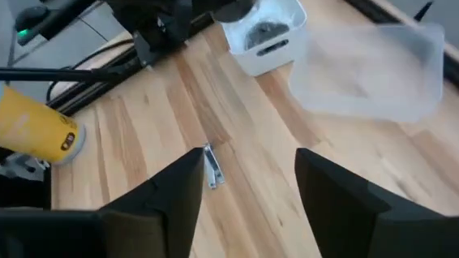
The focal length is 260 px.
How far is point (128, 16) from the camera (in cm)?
52.4
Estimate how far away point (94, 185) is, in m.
0.528
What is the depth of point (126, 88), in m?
0.629
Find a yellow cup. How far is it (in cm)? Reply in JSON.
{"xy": [12, 122], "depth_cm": 46.8}
